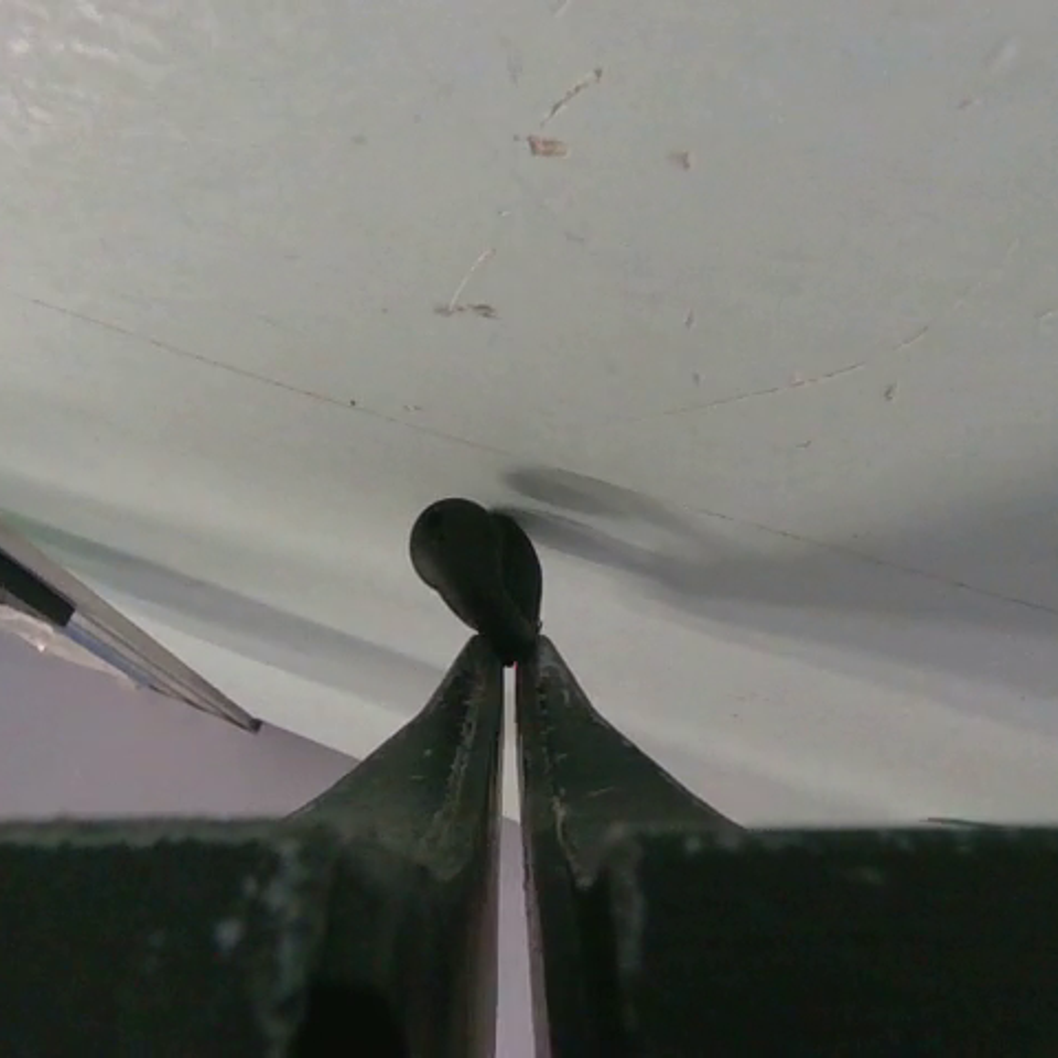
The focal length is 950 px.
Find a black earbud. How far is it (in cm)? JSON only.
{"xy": [474, 563], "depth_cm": 13.3}
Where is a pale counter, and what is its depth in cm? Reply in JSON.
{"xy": [893, 265], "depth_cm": 7.1}
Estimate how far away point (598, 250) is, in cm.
8.2
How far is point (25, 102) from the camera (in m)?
0.095
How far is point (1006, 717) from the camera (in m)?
0.140
